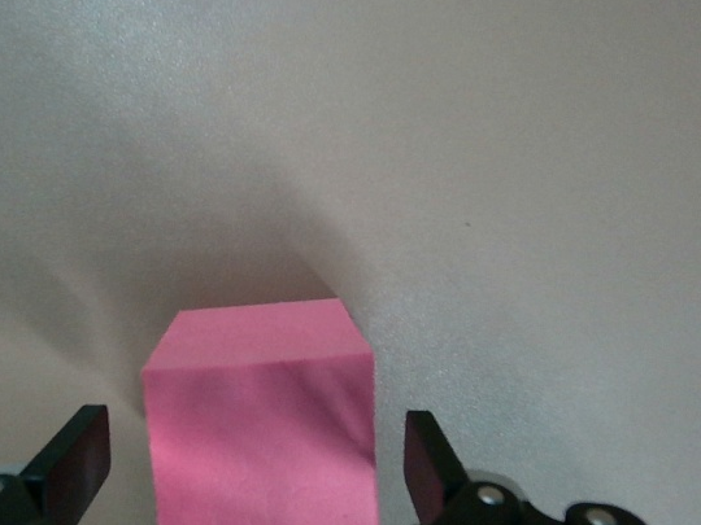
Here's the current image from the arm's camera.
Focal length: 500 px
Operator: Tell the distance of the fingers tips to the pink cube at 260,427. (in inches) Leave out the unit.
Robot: 1.5
